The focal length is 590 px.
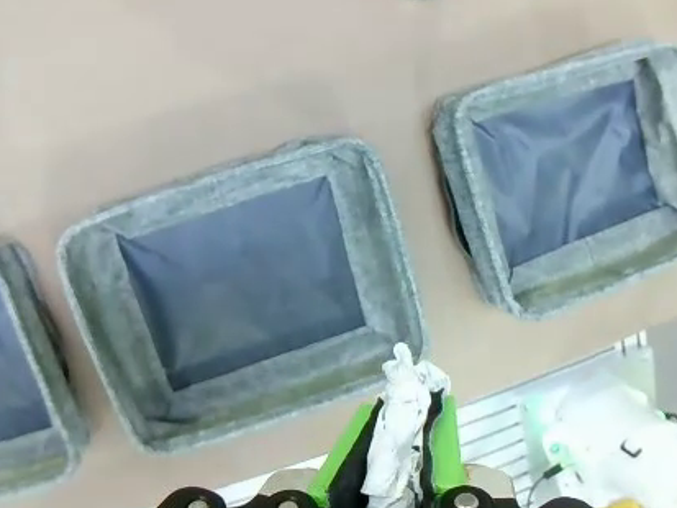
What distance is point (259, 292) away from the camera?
56.9 cm

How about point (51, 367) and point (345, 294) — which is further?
point (345, 294)

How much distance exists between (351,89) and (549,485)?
2.089ft

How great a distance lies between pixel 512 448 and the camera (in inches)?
32.13

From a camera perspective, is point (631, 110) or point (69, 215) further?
point (631, 110)

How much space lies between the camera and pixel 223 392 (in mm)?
574

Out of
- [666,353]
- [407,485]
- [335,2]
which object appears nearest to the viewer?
[407,485]

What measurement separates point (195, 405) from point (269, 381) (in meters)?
0.08

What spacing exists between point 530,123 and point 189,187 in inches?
13.66

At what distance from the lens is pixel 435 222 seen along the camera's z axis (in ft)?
1.94

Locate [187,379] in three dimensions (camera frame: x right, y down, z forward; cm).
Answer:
(-15.0, 12.3, 56.8)

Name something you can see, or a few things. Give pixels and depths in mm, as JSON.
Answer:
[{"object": "wad", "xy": [395, 446], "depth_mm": 133}]

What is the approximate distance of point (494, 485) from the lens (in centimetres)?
11.2

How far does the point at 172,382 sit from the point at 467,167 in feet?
1.14

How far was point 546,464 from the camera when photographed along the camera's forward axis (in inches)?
31.95

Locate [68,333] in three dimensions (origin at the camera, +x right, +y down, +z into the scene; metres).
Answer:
(-0.268, 0.076, 0.544)

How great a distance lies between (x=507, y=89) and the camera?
0.52 metres

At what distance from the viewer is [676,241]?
1.928 feet
